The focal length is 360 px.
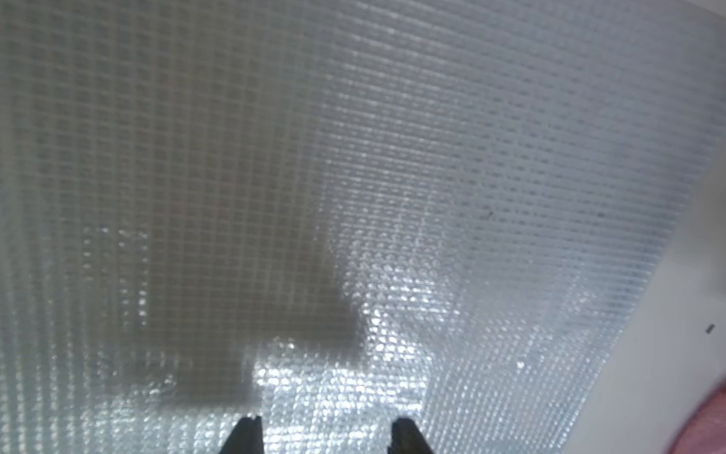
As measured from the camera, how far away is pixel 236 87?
0.071m

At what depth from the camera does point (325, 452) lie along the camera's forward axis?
117 millimetres

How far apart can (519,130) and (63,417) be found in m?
0.134

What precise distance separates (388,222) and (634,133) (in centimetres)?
7.3

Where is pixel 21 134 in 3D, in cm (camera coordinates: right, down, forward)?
(-6.3, -1.6, 6.1)

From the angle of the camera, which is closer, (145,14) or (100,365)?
(145,14)

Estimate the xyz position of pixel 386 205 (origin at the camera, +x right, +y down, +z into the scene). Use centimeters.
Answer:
(0.5, -0.5, 9.2)

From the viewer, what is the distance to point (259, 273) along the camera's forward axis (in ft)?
0.286

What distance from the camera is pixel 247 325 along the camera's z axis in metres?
0.091

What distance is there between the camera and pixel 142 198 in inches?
2.85

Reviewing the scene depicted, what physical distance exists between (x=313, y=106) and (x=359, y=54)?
0.046 feet

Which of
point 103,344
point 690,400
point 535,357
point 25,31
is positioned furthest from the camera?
point 690,400

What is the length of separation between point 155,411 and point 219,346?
0.025 m

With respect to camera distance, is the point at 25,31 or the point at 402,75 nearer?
the point at 25,31

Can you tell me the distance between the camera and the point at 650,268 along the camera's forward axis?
132mm

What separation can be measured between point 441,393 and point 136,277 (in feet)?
0.323

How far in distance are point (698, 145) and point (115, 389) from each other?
0.175m

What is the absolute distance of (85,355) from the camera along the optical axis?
0.263ft

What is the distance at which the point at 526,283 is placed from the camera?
0.386 feet

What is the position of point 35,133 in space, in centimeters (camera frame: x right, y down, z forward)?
(-6.1, -1.6, 6.2)

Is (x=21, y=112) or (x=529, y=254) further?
(x=529, y=254)

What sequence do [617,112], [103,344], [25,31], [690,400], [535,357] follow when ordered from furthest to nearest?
[690,400]
[535,357]
[617,112]
[103,344]
[25,31]

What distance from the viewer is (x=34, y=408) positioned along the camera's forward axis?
0.081m
